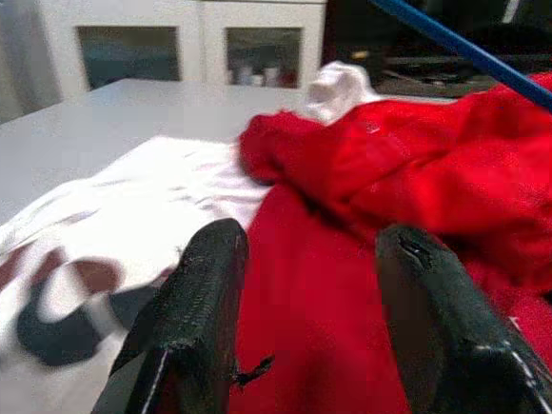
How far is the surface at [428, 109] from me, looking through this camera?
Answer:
28.3 centimetres
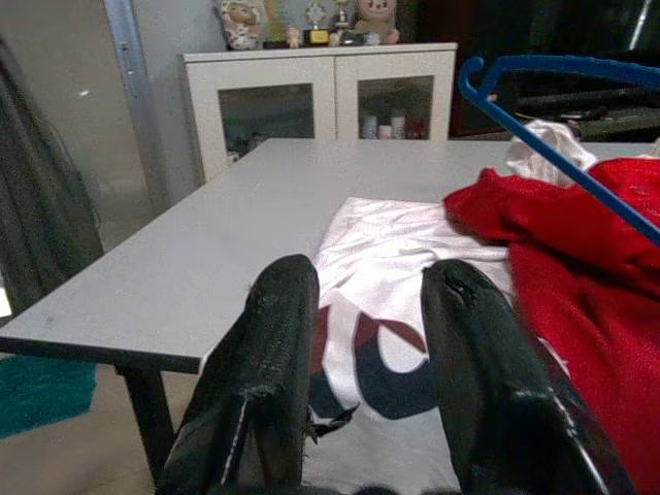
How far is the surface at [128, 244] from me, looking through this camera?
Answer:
45.6 centimetres
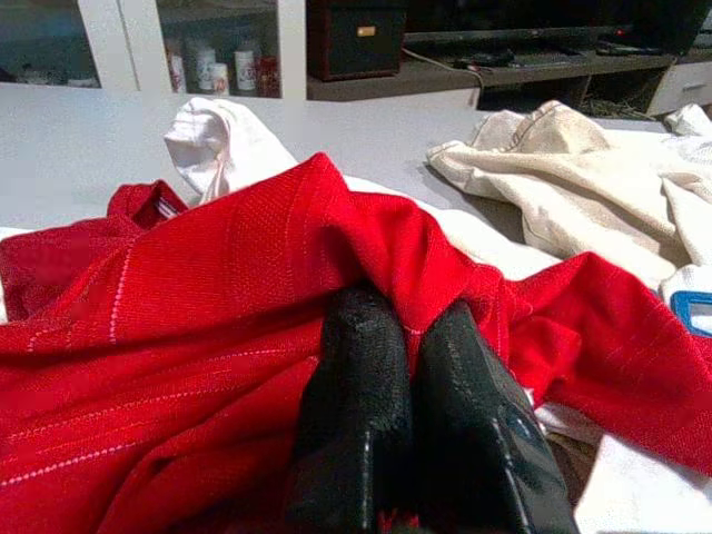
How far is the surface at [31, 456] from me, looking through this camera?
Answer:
9.3 centimetres
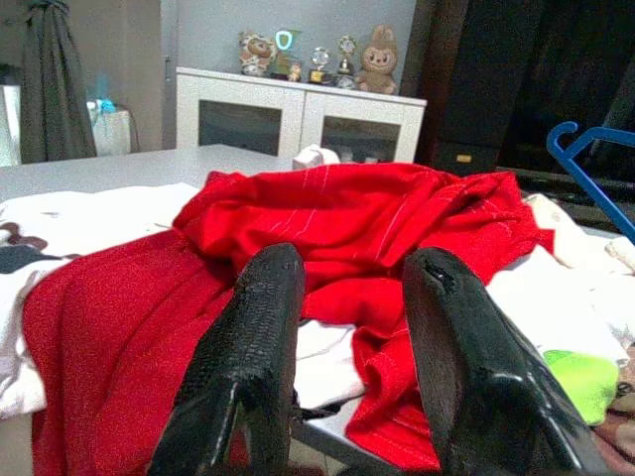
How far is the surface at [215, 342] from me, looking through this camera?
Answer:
6.5 centimetres
